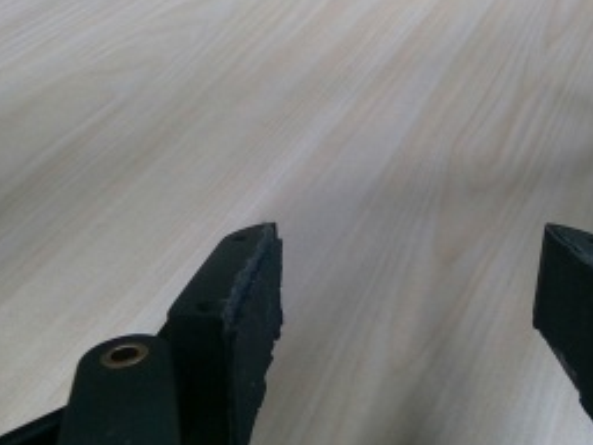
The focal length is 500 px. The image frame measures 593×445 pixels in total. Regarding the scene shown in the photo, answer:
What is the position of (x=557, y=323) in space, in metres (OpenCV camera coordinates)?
(0.049, 0.019, 0.089)

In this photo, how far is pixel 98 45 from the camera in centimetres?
26.2

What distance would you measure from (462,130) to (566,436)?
0.128 m

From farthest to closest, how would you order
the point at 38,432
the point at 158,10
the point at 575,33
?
the point at 158,10 > the point at 575,33 > the point at 38,432

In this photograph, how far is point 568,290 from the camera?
0.084 meters

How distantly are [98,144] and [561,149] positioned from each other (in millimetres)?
192

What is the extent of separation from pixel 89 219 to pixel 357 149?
0.343ft

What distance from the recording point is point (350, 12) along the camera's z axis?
27.2cm

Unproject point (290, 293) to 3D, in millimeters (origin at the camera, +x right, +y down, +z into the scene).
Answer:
(-1, 23, 168)

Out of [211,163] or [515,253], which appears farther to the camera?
[211,163]

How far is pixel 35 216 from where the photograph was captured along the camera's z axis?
195 millimetres

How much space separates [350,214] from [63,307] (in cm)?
10.0

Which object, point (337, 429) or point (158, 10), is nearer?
point (337, 429)

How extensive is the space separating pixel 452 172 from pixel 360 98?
58mm

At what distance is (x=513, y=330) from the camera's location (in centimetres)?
15.2

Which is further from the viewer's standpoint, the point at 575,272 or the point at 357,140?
the point at 357,140

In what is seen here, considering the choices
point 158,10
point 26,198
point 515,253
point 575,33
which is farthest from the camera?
point 158,10

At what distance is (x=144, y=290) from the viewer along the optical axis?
17.2 centimetres

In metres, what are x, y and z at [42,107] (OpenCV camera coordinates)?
(-0.108, -0.049, 0.234)

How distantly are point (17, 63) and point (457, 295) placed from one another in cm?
22.8

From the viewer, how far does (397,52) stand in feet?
0.813

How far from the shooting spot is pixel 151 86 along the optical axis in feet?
0.786

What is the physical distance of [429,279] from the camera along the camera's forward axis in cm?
16.6
